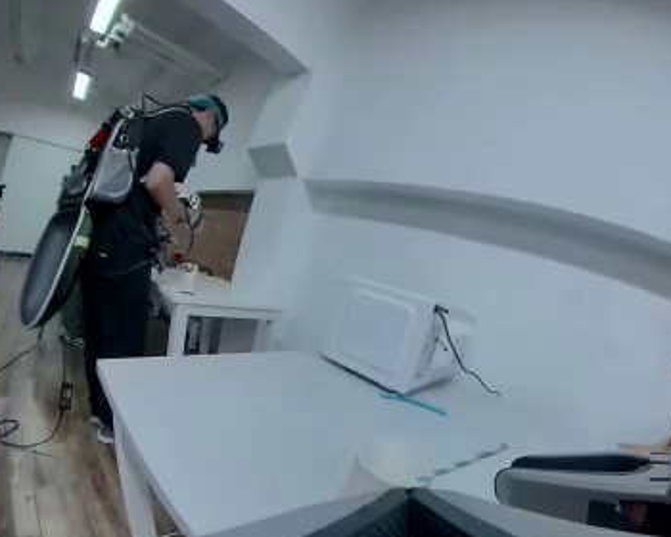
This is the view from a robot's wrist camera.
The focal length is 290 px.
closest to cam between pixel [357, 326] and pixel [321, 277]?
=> Pixel [357, 326].
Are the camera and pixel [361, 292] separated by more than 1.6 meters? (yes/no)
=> No.
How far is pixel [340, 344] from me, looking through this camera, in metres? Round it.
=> Approx. 0.76 meters.
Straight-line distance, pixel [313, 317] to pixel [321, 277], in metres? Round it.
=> Approx. 0.23 meters.
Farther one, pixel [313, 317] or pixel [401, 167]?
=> Pixel [313, 317].
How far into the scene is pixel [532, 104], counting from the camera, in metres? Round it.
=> Approx. 1.03 meters.
